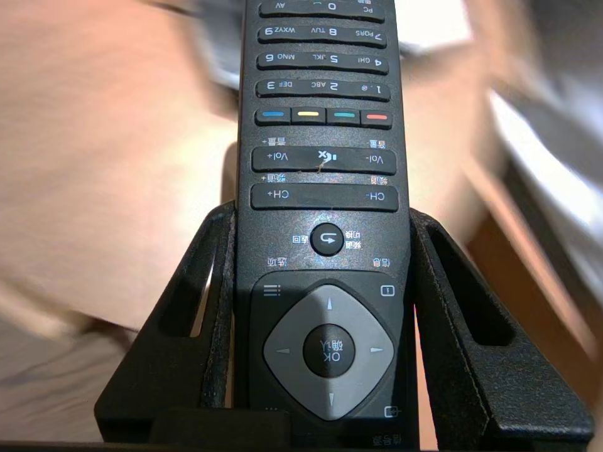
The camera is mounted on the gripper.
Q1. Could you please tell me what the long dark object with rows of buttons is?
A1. It is a TV remote control.

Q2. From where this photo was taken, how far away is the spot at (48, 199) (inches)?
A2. 9.4 in

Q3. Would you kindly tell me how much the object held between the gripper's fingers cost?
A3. I'm sorry, but the photo can't show how much it cost.

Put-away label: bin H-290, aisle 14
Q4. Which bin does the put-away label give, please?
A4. Bin H-290

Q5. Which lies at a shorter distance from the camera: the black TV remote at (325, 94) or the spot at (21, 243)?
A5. the black TV remote at (325, 94)

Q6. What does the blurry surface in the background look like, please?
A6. A smooth, light tan surface

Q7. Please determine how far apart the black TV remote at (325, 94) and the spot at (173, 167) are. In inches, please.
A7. 7.1 in

